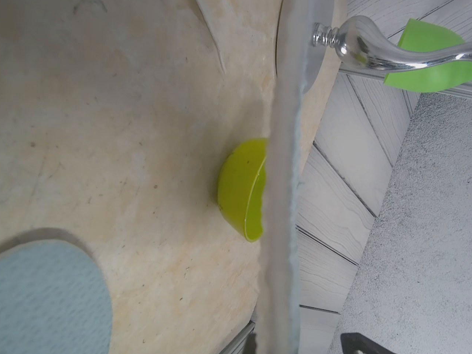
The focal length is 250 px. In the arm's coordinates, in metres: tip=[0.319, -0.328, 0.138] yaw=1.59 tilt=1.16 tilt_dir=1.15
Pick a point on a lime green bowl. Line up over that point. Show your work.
Lime green bowl: at (243, 176)
Going straight down, the gripper lands at: (48, 219)
Offset right in the image ≈ 0.117 m
Offset up in the image ≈ -0.058 m (as if seen from straight overhead; perspective puts the point's pixel above the landing spot)
Image right, in the arm's axes = (cos(yaw), sin(yaw)) = (cos(1.59), sin(1.59)) = (-0.019, 1.000)
Image up, in the arm's axes = (-sin(yaw), cos(yaw)) = (-1.000, -0.019)
Move = offset right × image right + offset up × image up = 0.117 × (-0.019, 1.000) + (-0.058) × (-1.000, -0.019) = (0.056, 0.118) m
New position = tip + move = (0.319, -0.328) + (0.056, 0.118) = (0.375, -0.210) m
Distance to move = √(0.056² + 0.118²) = 0.131 m
Lined up before moving (within 0.02 m)? 0.131 ≥ 0.02, so no
